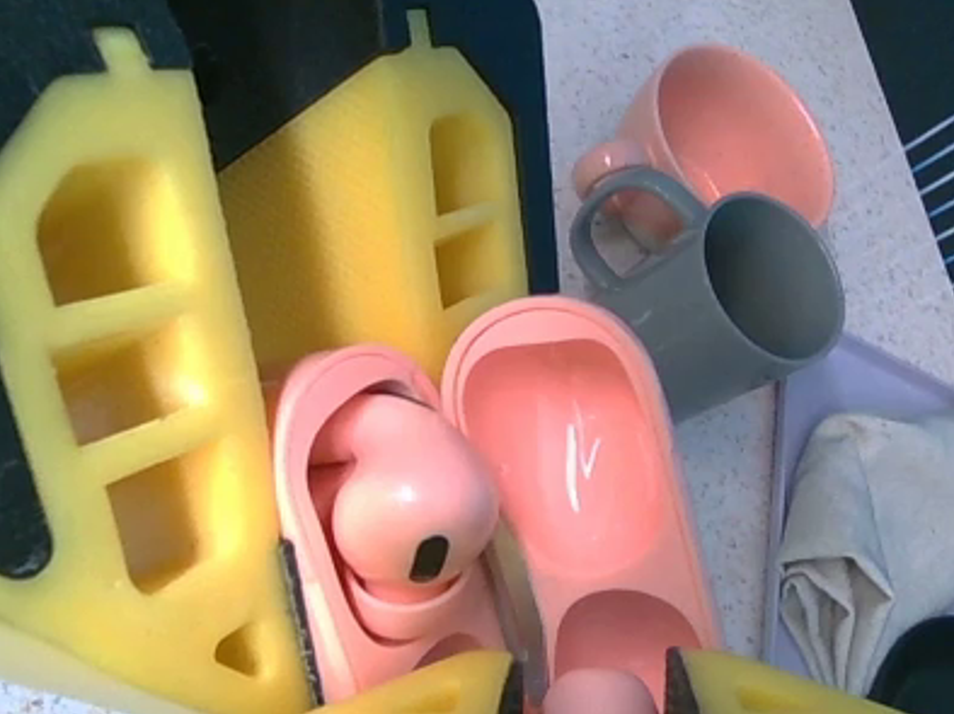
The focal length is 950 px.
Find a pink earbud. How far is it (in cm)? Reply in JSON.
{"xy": [412, 519], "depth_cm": 8.1}
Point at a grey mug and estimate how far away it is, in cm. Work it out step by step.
Position in the image: (766, 313)
Edge pixels: (654, 170), (768, 381)
Size in pixels = √((768 − 654)² + (381 − 170)²) = 240 px
Real size ≈ 10.3 cm
Depth = focal length × real size / size in pixels = 950 × 10.3 / 240 = 40.8 cm
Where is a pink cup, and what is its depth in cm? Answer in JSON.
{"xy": [713, 119], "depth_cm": 53.0}
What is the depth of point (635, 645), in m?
0.10
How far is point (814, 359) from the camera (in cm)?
39.9
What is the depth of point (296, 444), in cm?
8.3
